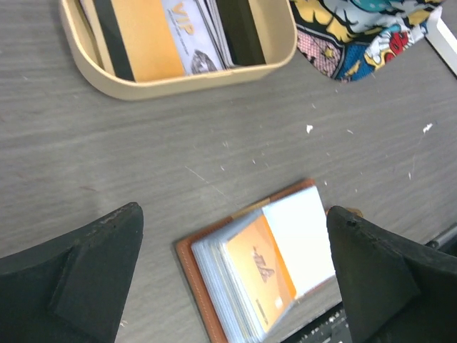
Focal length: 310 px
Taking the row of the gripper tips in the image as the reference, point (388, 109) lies above it.
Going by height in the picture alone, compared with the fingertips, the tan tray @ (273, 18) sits higher.
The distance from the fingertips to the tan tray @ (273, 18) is 9.0 inches.
